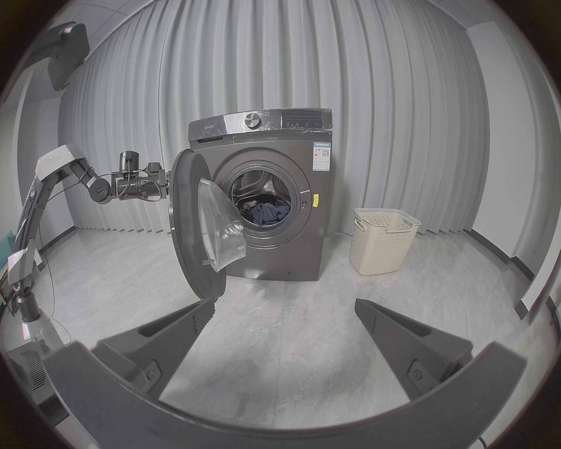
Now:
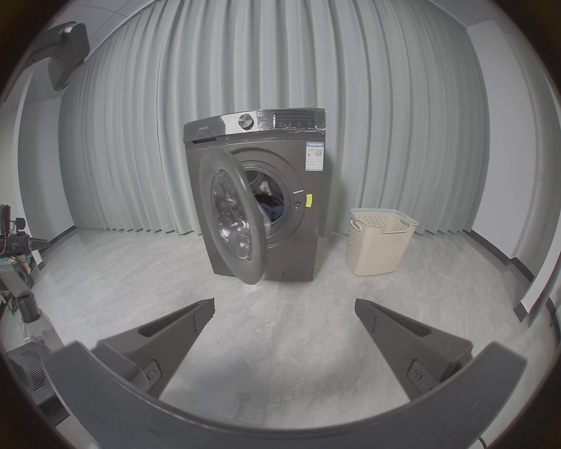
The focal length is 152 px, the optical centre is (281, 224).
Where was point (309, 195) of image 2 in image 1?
[316, 195]
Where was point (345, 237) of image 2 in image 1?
[348, 236]
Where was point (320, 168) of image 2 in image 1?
[327, 168]
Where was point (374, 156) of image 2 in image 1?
[377, 156]
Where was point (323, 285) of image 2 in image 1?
[328, 284]
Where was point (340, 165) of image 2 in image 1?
[343, 165]
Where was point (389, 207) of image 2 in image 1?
[392, 206]
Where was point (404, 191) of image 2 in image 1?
[406, 191]
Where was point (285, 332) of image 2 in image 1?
[292, 331]
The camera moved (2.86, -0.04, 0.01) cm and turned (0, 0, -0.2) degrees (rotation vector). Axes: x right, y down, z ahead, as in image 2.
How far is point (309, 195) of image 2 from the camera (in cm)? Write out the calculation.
In image 1: (316, 195)
Lens distortion: small
With the camera's turn undone = (316, 195) rotated by (0, 0, 0.2) degrees = (316, 195)
Parallax in x = 316 - 309 = 7 px, too small to triangulate
Depth ≈ 60.6 cm
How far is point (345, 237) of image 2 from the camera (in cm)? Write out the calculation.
In image 1: (348, 236)
Lens distortion: small
With the camera's turn undone = (348, 236) rotated by (0, 0, 0.2) degrees = (348, 236)
Parallax in x = 348 - 345 = 3 px, too small to triangulate
Depth ≈ 126.8 cm
